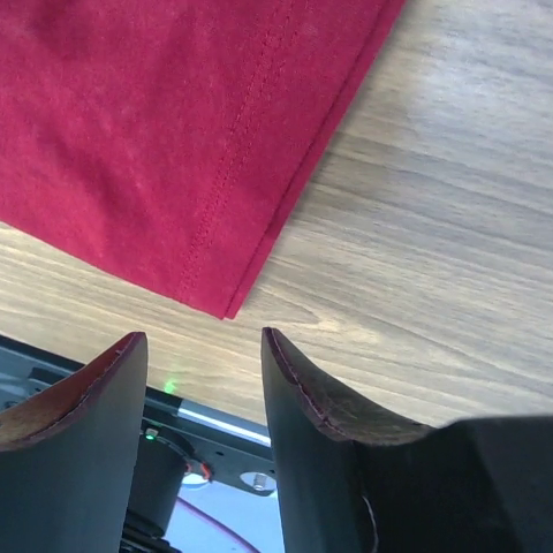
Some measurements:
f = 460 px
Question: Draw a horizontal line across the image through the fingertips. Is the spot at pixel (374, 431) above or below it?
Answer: below

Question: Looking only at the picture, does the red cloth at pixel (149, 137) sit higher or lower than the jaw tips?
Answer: higher

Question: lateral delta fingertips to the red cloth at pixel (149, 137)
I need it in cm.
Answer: 1.9 centimetres left

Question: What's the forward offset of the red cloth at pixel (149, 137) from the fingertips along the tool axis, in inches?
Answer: 2.4 inches

